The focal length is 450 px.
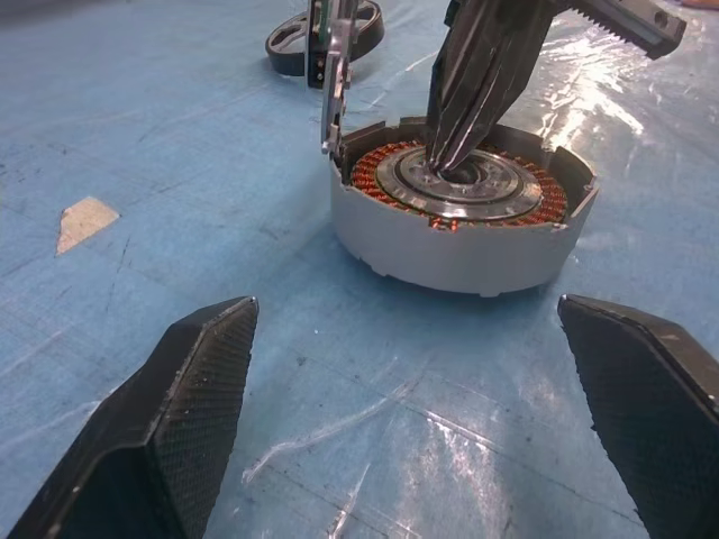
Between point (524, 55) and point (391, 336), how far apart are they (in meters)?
0.106

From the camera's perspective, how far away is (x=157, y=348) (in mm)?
73

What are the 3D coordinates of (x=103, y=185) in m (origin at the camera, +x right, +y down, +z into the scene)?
(-0.113, -0.038, 0.193)

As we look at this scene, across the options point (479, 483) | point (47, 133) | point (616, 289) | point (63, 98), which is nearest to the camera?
point (479, 483)

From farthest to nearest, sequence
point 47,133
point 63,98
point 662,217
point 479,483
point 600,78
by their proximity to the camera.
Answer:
point 600,78, point 63,98, point 47,133, point 662,217, point 479,483

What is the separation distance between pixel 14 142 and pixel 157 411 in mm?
234

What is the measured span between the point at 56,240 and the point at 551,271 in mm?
177

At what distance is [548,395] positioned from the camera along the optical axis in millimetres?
124

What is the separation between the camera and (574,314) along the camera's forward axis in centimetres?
9.2

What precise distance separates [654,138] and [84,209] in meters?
0.287

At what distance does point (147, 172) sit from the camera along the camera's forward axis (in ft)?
0.664

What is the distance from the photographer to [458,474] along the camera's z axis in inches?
4.27

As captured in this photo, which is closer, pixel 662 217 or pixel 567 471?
pixel 567 471

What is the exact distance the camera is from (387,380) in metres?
0.127

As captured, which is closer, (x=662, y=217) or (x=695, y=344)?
(x=695, y=344)

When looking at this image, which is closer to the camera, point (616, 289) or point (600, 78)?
point (616, 289)

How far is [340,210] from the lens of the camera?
0.146 meters

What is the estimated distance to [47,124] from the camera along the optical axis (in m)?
0.236

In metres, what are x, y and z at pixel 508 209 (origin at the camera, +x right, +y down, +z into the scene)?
(0.047, -0.020, 0.142)

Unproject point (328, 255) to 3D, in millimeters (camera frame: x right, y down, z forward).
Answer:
(-12, -6, 165)

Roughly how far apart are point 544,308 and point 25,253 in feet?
0.611

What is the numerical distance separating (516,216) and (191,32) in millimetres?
346

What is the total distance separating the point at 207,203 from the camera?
0.186m
